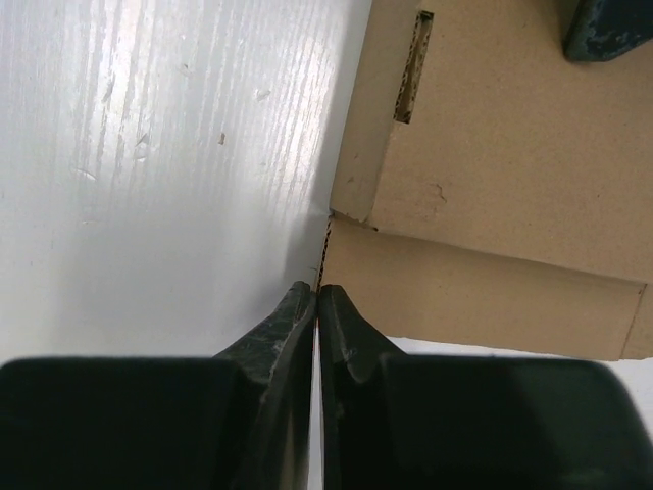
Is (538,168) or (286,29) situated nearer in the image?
(538,168)

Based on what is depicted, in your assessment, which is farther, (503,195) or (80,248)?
(80,248)

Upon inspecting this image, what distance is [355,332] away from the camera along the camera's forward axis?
9.6cm

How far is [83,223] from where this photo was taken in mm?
151

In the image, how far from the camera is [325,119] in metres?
0.16

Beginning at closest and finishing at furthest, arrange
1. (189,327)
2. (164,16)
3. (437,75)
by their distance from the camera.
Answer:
(437,75) → (164,16) → (189,327)

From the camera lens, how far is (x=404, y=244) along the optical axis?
0.17m

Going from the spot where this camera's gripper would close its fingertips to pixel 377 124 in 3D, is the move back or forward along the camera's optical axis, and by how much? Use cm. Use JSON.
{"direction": "back", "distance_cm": 2.1}

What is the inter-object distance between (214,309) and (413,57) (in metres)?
0.12

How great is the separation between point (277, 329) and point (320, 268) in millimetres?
75

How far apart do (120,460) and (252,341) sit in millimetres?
59

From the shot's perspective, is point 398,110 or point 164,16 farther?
point 164,16

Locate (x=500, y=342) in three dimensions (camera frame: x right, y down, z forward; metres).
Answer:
(0.085, 0.051, 0.197)

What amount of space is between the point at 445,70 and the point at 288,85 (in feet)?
0.21

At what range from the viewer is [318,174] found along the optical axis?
0.17m

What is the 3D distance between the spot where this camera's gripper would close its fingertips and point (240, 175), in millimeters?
54

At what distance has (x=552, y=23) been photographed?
0.12m

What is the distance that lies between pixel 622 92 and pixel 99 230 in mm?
188

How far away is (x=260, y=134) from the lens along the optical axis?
15.8cm

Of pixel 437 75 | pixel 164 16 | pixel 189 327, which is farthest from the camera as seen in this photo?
pixel 189 327

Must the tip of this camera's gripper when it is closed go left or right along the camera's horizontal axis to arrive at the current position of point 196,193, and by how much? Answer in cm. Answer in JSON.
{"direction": "left", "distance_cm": 4.7}

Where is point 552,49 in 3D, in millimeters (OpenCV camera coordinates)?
(68, -57, 122)

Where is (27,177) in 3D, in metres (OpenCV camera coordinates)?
(-0.106, -0.022, 0.143)

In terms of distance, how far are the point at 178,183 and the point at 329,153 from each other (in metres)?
0.06

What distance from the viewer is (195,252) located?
16.3cm

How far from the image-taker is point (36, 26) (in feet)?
0.44

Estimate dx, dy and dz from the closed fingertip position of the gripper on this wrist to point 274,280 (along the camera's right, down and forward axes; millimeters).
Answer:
(-18, -1, 23)
